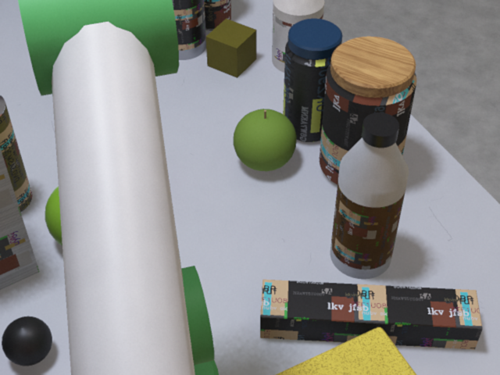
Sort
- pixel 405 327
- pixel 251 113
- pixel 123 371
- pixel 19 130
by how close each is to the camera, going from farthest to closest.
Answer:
pixel 19 130
pixel 251 113
pixel 405 327
pixel 123 371

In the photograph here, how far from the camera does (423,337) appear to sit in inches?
27.52

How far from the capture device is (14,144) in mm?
771

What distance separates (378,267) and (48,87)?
416 mm

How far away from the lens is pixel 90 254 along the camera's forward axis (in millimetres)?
365

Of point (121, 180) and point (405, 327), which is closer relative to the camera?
point (121, 180)

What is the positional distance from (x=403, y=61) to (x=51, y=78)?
1.400 feet

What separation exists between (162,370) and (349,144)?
48.6cm

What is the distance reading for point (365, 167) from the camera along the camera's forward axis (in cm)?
67.2

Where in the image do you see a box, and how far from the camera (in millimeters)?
(369, 312), 695 millimeters

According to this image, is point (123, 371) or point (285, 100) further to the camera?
point (285, 100)

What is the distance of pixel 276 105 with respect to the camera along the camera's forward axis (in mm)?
942

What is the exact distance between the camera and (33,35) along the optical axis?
41.3 centimetres

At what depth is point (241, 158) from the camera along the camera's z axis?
84.1 centimetres

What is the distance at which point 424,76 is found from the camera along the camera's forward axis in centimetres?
216.2

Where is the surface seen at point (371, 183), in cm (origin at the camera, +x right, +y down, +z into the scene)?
(10.4, -0.4, 67.4)

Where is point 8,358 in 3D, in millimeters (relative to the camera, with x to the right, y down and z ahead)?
(-208, 148, 680)

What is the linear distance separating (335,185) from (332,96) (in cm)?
11.7

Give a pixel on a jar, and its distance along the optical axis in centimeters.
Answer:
[363, 92], 74.6 centimeters
